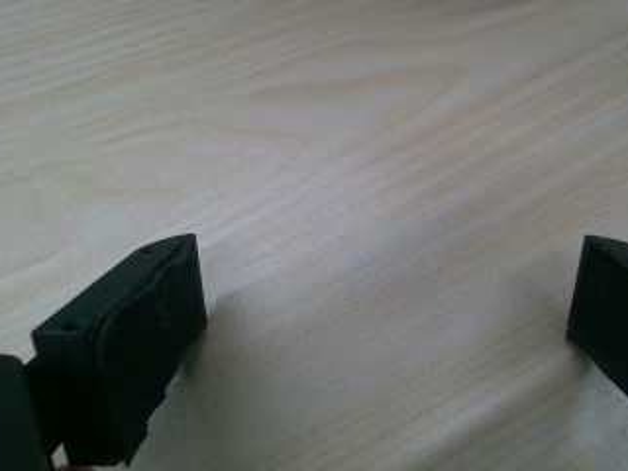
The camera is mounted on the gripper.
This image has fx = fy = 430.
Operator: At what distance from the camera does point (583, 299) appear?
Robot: It's 0.08 metres away.
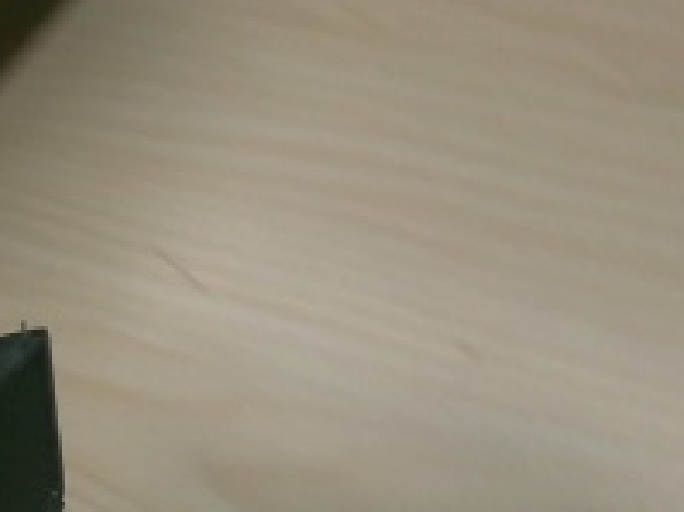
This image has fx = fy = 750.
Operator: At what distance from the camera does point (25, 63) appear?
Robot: It's 0.30 metres away.
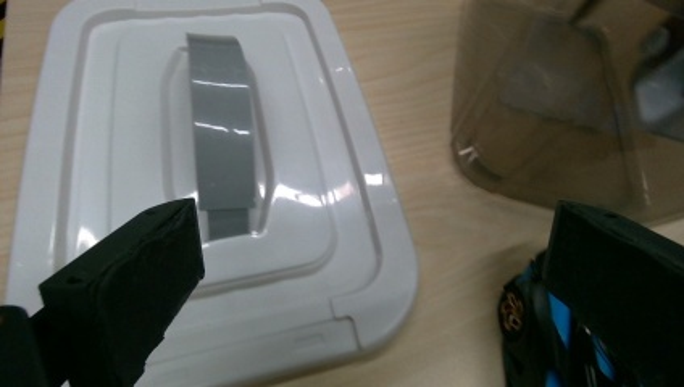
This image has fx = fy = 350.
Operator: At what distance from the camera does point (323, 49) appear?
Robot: It's 0.23 metres away.
